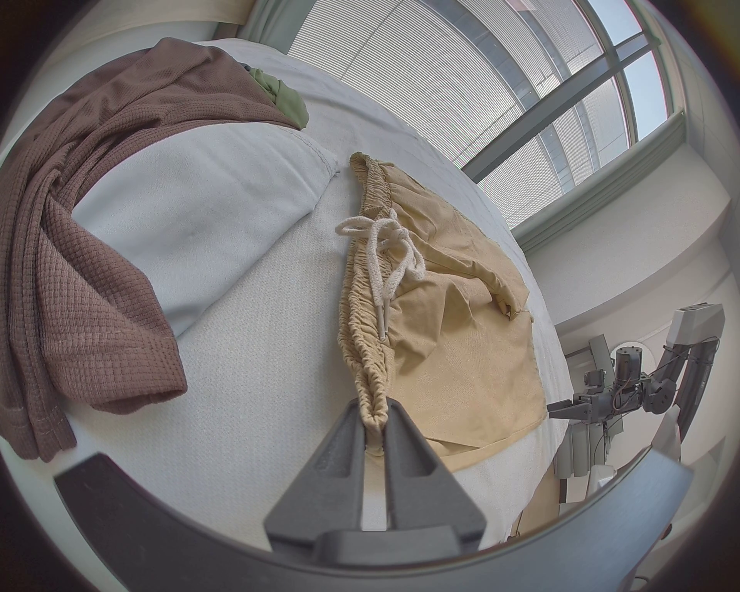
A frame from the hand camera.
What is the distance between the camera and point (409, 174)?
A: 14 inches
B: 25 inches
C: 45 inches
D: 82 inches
A
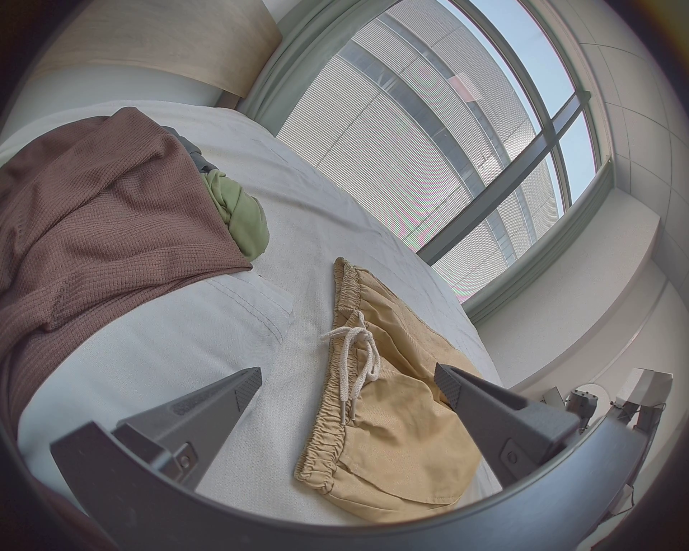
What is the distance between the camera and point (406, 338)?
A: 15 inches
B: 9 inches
B
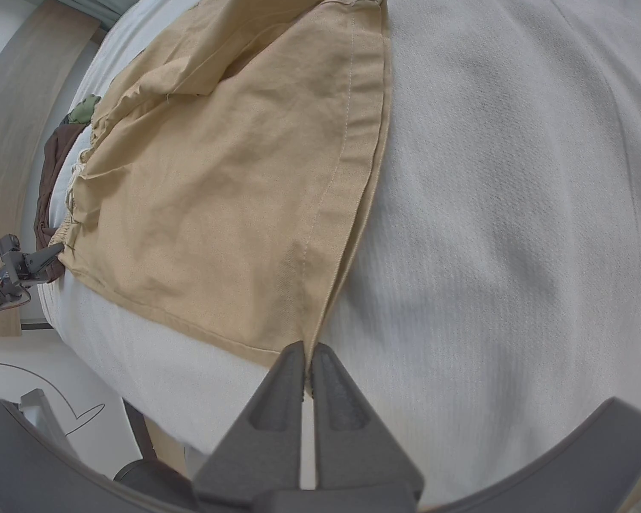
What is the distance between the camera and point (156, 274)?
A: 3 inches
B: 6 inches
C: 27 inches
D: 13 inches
B
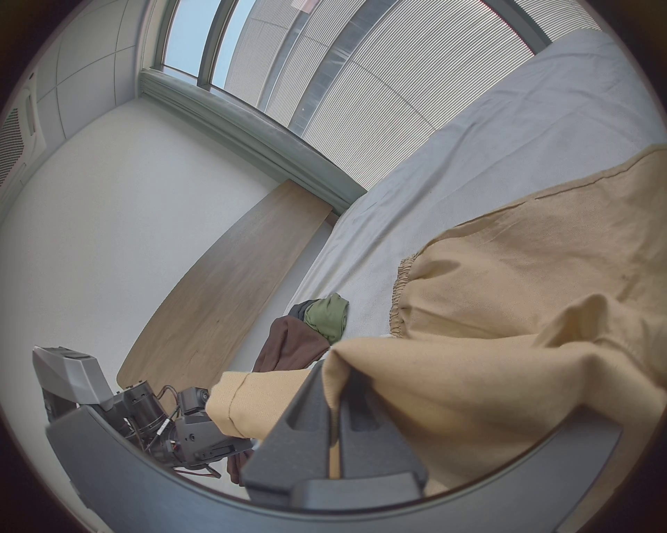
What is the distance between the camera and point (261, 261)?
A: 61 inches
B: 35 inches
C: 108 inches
B
